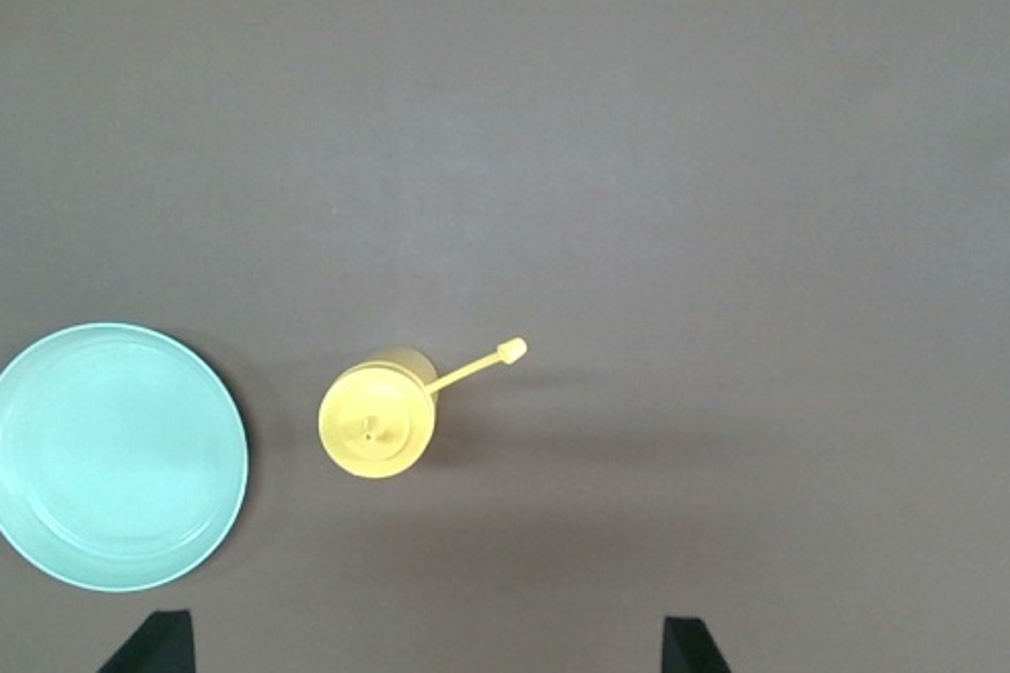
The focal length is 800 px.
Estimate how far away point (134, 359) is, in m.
0.585
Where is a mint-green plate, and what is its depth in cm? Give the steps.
Position in the image: (110, 435)
Opposite edges: (112, 324), (112, 589)
Size in pixels = 589 − 324 = 265 px
Physical size ≈ 19.7 cm
Depth = focal length × physical size / size in pixels = 800 × 19.7 / 265 = 59.5 cm
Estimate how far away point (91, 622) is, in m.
0.611
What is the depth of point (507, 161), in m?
0.586
